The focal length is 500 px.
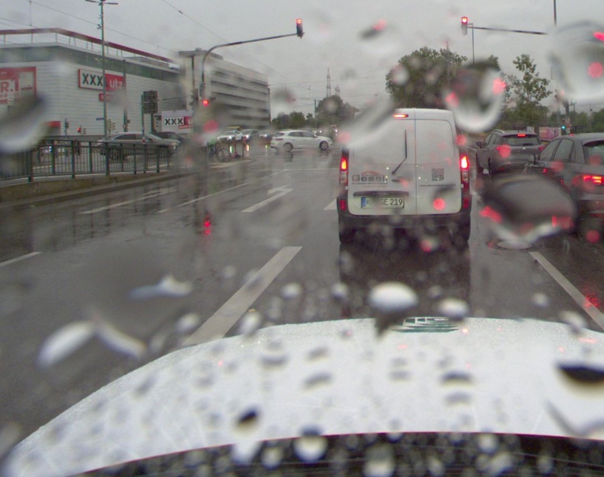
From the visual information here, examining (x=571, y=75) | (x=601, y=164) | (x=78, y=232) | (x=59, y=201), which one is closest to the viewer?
(x=601, y=164)

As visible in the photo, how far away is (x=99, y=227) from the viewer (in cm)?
1526

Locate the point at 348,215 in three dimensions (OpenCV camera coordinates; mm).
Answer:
(613, -281, 6346)

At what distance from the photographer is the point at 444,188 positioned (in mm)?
6072

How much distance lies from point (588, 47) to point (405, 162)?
19251 millimetres

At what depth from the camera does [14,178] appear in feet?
40.5

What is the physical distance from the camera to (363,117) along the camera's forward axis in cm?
620

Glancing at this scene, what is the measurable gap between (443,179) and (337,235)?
1482mm

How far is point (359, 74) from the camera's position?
20.0 ft

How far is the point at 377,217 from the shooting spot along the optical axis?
20.5 feet

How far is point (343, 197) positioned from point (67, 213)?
935 cm

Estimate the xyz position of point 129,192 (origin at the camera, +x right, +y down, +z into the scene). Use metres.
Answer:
(-4.16, -1.25, 13.95)

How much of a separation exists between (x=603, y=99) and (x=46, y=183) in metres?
20.8

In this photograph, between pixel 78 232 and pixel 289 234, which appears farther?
pixel 78 232

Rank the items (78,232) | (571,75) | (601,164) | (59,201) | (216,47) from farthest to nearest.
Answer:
1. (216,47)
2. (571,75)
3. (78,232)
4. (59,201)
5. (601,164)

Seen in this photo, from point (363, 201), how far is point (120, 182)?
10917 millimetres

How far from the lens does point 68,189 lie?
13.6 meters

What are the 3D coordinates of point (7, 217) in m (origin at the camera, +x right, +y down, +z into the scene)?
(-5.28, -0.53, 10.86)

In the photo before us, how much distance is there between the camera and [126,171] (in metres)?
16.4

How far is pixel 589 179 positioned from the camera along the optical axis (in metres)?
6.09

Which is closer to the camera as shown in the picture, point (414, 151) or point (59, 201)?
point (414, 151)

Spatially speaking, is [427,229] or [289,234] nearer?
[427,229]

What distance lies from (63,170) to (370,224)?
33.0 feet
